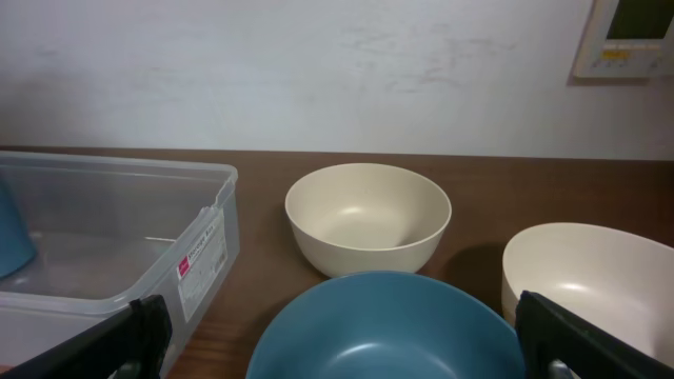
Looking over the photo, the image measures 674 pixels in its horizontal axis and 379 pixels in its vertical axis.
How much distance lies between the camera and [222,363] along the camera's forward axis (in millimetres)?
266

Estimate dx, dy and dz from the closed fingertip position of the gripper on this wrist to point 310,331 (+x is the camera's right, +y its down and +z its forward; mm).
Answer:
(-17, 66, 147)

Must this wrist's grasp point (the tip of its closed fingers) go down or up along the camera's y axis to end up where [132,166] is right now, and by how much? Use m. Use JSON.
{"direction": "up", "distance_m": 0.057}

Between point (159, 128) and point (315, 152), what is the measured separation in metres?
0.296

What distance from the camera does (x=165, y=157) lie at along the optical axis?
0.621 metres

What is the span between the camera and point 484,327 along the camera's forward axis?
22.9 cm

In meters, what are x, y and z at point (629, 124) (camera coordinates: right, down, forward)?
(0.508, -0.109, 0.582)

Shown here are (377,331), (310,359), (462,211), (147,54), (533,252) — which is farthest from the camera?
(147,54)

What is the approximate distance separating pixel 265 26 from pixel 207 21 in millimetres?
94

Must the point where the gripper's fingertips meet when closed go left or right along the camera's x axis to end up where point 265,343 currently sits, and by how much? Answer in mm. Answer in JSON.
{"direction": "left", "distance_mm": 42}

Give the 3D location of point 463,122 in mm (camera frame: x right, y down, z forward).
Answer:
(228, -115, 599)

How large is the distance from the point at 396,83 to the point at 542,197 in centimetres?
28.6

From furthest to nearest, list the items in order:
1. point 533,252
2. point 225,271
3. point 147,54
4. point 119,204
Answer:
point 147,54 > point 119,204 > point 225,271 > point 533,252

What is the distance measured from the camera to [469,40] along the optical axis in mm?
536

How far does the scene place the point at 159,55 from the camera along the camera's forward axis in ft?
1.881

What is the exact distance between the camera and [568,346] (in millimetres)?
74

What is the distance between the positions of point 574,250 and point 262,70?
19.78 inches

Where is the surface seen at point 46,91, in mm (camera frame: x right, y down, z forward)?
(-522, -177, 615)

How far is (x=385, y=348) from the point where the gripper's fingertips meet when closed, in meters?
0.192

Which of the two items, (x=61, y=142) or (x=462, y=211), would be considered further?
(x=61, y=142)

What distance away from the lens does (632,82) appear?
1.804 feet

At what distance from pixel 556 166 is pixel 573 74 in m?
0.152

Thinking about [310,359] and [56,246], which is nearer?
[310,359]

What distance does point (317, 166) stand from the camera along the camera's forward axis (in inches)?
22.97

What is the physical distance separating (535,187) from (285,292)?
1.358ft

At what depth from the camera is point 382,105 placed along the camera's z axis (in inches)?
23.35

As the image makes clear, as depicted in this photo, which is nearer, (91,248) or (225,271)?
(225,271)
